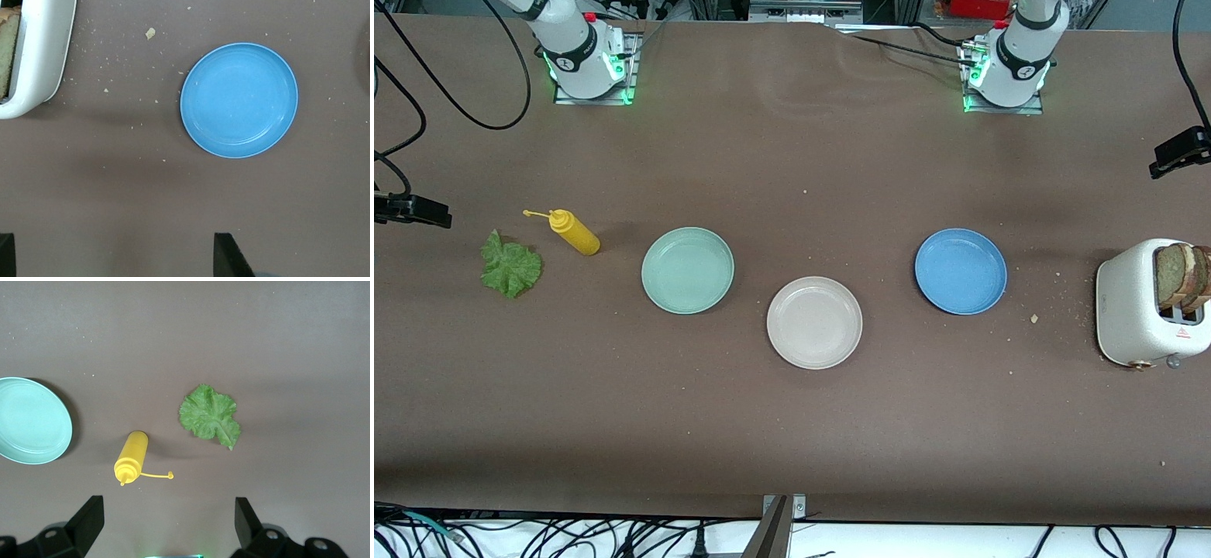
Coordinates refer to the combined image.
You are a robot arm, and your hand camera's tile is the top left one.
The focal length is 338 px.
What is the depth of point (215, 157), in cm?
61.3
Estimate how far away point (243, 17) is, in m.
0.56
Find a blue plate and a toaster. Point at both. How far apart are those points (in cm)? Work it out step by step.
Blue plate: at (239, 100), depth ~ 58.4 cm
Toaster: at (43, 22), depth ~ 40.7 cm
Difference across the image ~ 30.3 cm
Depth difference = 58.4 - 40.7 = 17.7 cm
Straight-line distance = sqrt(difference across the image**2 + depth difference**2) = sqrt(30.3**2 + 17.7**2) = 35.1 cm
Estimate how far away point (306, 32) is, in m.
0.56
